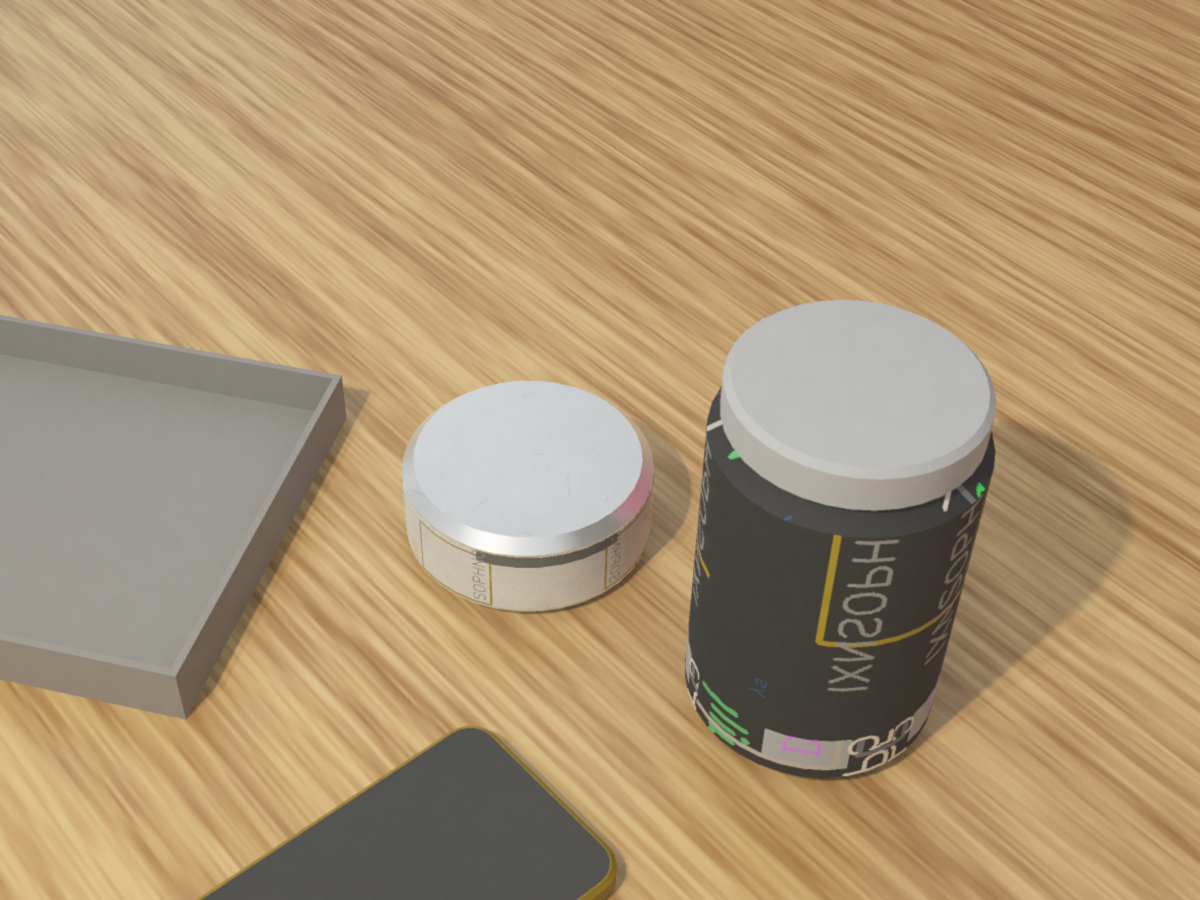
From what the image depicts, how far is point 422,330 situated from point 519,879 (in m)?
0.260

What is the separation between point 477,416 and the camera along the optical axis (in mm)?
559

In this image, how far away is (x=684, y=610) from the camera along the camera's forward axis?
0.543m

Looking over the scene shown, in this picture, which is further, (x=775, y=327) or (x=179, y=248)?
(x=179, y=248)

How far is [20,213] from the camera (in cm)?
70.1

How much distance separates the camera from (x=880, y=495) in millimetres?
411

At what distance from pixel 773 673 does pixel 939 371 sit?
3.85 inches

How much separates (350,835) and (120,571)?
0.455 feet

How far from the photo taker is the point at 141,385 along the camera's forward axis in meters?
0.616

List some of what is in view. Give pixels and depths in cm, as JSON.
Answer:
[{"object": "can", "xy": [528, 495], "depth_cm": 53.2}]

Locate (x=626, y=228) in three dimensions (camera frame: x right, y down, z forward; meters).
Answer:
(0.011, -0.096, 0.703)

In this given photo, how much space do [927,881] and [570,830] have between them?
0.104 meters

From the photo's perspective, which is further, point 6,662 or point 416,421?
point 416,421

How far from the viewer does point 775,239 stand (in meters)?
0.699

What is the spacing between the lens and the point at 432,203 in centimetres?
71.3

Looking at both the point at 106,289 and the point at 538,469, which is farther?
the point at 106,289

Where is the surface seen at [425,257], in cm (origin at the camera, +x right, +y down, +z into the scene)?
(-7.4, -8.1, 68.4)

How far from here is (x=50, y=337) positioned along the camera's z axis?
61.4 centimetres
